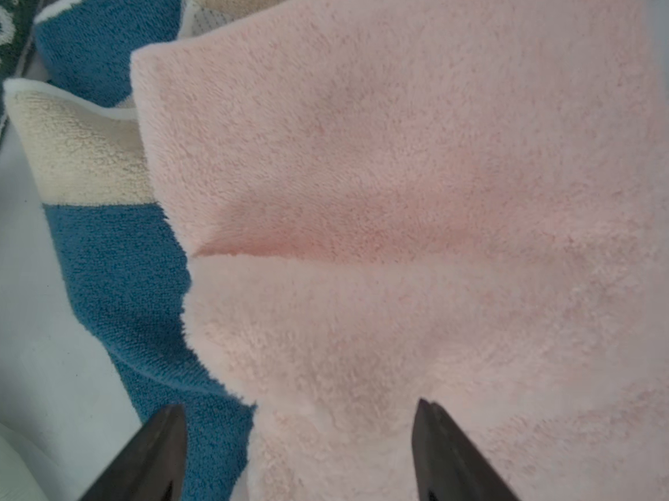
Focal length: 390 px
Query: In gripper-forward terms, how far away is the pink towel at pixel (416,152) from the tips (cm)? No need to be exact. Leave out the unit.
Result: 8
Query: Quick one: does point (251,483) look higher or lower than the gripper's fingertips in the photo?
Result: lower
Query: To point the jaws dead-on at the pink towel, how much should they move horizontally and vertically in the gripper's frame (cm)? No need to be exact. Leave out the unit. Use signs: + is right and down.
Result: [+4, -4]
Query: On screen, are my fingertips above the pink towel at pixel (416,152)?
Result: no
